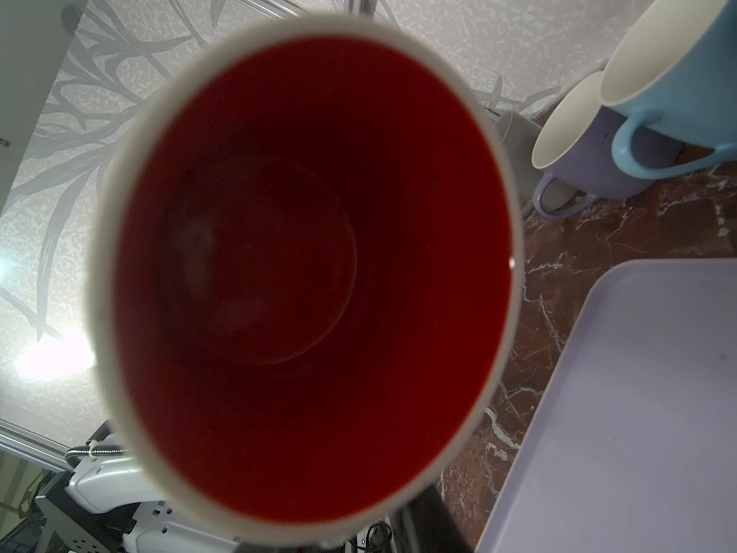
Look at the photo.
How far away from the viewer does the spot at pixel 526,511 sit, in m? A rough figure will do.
0.28
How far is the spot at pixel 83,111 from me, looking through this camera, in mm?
627
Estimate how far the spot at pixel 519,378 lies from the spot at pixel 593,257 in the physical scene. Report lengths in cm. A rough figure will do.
14
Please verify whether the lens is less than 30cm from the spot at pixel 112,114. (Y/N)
N
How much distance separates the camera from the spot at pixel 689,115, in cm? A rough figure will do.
22
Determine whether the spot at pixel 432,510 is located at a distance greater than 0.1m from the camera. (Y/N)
N
